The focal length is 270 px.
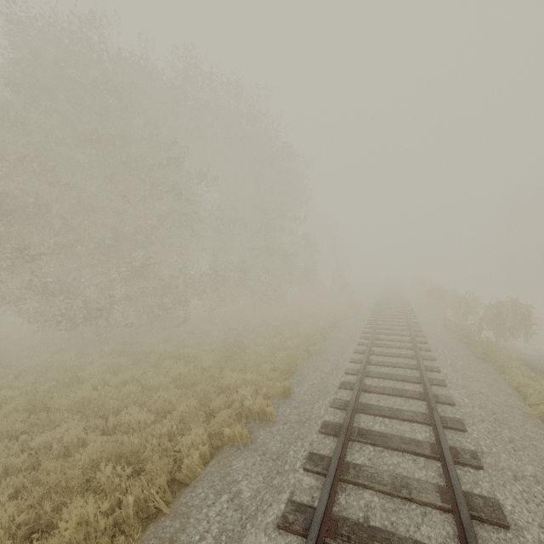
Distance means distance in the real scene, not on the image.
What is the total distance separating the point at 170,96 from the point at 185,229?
26.1 ft

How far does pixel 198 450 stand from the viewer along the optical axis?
5.26 metres

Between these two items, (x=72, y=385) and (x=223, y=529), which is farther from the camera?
(x=72, y=385)

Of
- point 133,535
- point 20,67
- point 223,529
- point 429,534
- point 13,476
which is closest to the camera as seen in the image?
point 429,534

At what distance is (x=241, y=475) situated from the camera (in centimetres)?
429

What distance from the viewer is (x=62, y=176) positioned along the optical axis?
12.1m

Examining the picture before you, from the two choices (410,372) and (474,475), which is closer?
(474,475)

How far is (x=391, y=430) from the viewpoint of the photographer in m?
5.09

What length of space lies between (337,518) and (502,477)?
263 cm

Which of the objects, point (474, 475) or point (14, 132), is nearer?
point (474, 475)

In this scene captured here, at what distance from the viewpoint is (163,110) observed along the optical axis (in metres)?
17.8

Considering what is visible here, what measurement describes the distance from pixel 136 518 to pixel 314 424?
10.5 ft

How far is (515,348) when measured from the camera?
39.1ft

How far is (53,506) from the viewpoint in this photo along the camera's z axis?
13.7 ft

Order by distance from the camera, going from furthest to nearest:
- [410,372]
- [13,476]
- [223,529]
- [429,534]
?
1. [410,372]
2. [13,476]
3. [223,529]
4. [429,534]

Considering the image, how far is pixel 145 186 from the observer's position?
13719 mm

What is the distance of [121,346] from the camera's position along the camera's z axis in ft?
37.9
